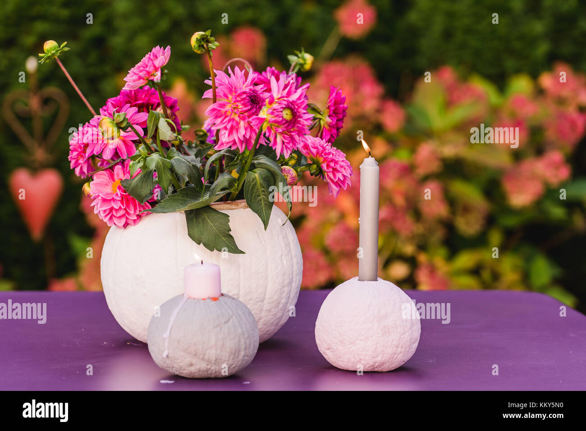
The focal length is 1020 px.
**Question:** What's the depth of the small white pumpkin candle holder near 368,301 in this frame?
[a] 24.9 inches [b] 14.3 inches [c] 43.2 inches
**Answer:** c

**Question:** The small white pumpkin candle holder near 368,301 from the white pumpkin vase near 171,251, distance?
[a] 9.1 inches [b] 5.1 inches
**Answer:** a

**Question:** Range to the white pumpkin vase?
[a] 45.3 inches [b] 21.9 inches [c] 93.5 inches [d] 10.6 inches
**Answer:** a

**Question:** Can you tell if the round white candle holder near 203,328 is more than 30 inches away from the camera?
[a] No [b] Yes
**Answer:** b

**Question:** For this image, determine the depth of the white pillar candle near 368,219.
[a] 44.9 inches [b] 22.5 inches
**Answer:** a

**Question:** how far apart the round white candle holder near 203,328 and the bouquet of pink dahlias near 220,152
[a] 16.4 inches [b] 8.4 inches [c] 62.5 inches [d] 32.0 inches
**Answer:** b

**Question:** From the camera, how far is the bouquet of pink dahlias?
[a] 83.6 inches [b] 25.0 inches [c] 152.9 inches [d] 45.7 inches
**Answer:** d

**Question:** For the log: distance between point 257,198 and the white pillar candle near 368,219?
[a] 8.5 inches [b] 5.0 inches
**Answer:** b

